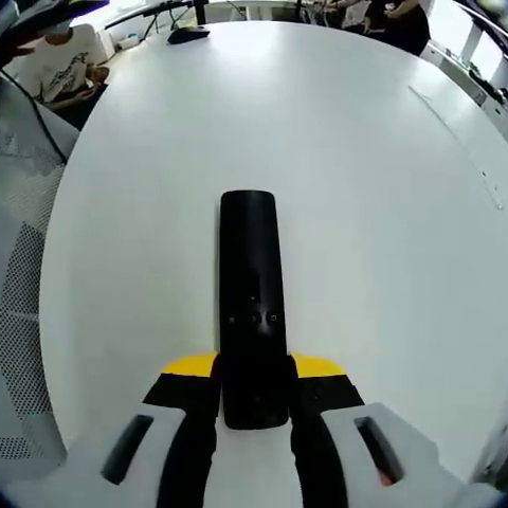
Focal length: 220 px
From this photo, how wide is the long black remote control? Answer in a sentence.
The width across the long black remote control works out to 1.4 in.
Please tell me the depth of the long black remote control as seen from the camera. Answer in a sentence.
The distance between the lens and the long black remote control is 4.8 in.
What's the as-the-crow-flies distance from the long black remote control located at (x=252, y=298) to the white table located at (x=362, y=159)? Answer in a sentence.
Measured in 3D, the distance from the long black remote control to the white table is 6.5 in.
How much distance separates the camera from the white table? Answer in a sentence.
The white table has a depth from the camera of 7.1 in.
